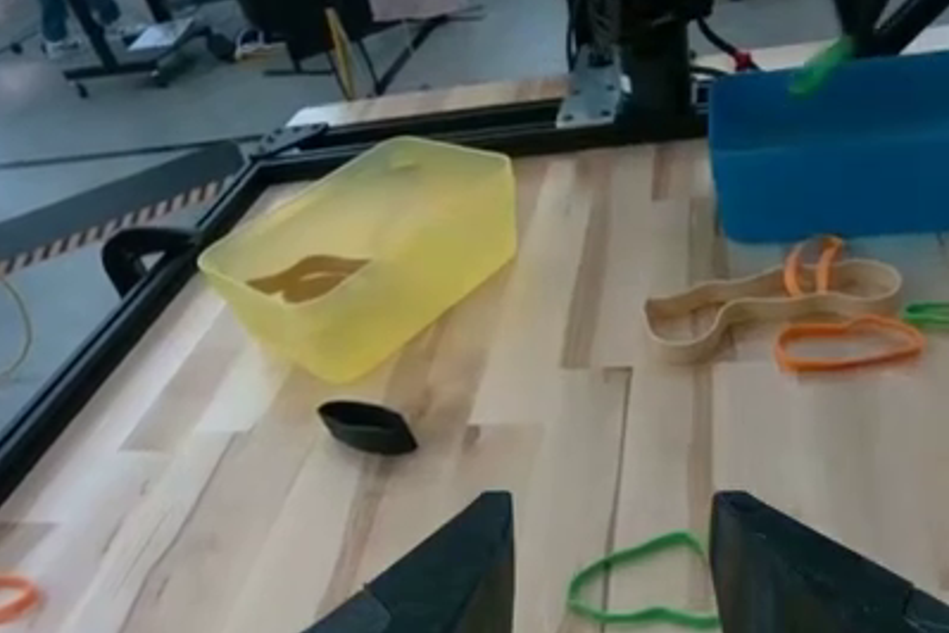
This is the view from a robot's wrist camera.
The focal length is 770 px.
the bright blue basket at pixel [878, 155] fingertip range (centimeters): 42.0
